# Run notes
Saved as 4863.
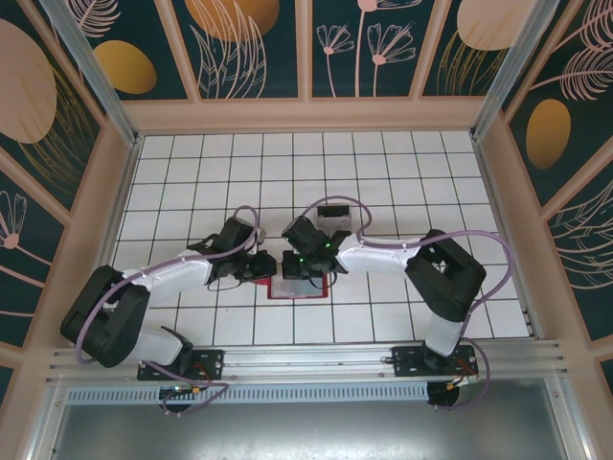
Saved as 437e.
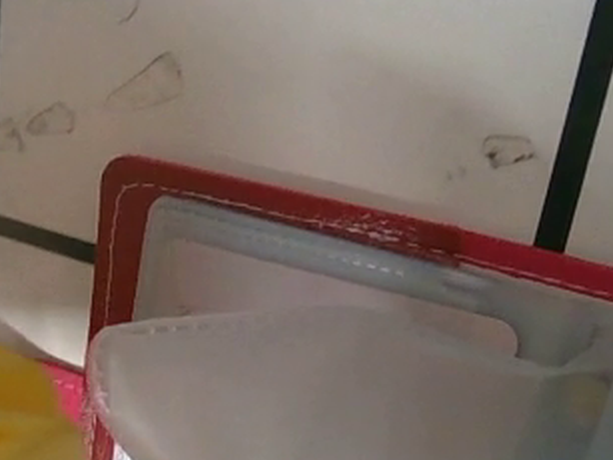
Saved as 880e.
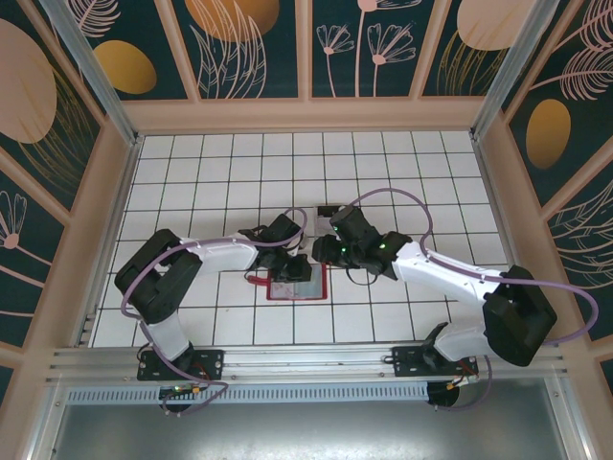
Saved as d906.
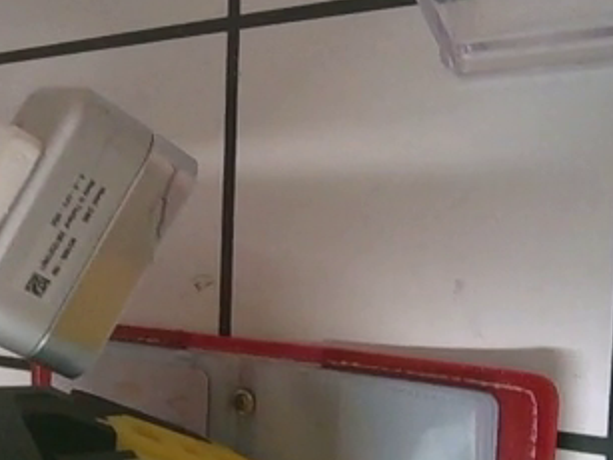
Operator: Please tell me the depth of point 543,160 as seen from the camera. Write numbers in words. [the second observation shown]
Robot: four inches
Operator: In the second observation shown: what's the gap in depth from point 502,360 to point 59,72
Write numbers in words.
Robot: one inch
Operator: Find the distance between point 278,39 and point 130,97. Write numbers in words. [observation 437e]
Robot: one inch
